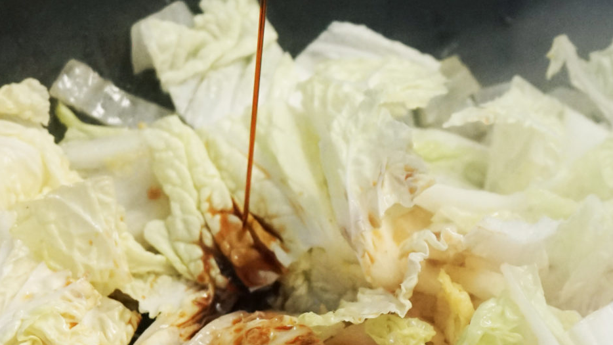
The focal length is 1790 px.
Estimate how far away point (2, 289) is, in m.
0.465
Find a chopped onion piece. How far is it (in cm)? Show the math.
Position in the image: (102, 97)
Endpoints: (56, 79), (155, 121)
Size in pixels = sqrt((155 - 56)^2 + (121 - 79)^2) = 108 px
Real size ≈ 3.1 cm
Distance from the camera = focal length * real size / size in pixels = 1790 * 3.1 / 108 = 51.4 cm
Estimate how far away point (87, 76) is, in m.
0.515
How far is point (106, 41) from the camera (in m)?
0.520
